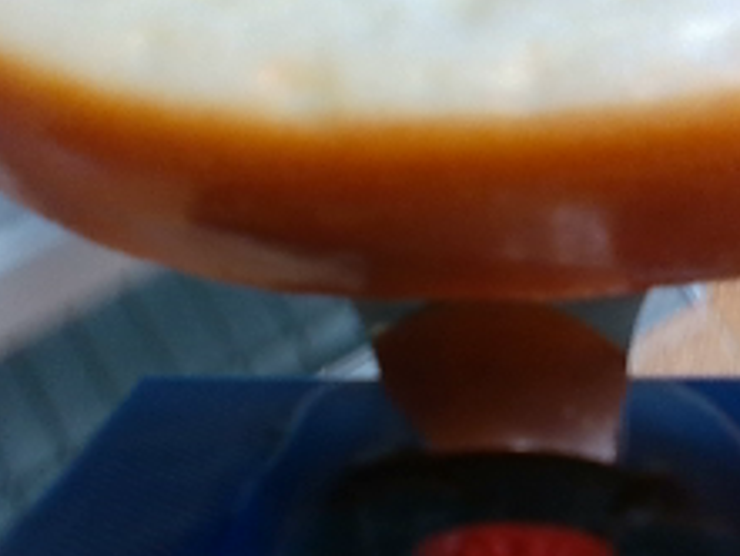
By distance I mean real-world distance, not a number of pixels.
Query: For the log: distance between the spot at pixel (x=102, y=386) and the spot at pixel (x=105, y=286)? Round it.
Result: 0.10 m
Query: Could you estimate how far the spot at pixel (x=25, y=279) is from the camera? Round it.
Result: 0.20 m
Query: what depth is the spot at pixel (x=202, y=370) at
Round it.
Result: 0.30 m
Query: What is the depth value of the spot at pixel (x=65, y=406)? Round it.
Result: 0.30 m
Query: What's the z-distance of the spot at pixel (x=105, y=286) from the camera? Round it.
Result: 0.21 m
